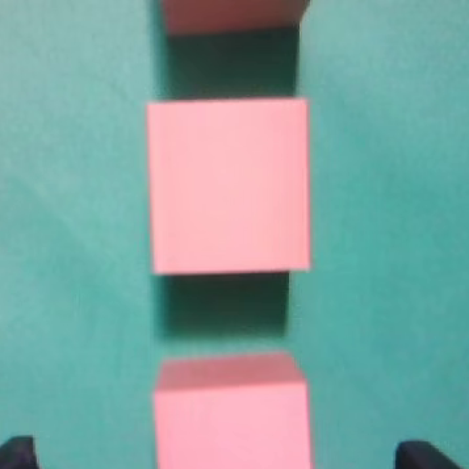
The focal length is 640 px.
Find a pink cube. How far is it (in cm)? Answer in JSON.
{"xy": [231, 414], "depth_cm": 12.2}
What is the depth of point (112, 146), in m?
0.14
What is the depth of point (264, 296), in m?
0.15
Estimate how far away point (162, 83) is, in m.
0.14
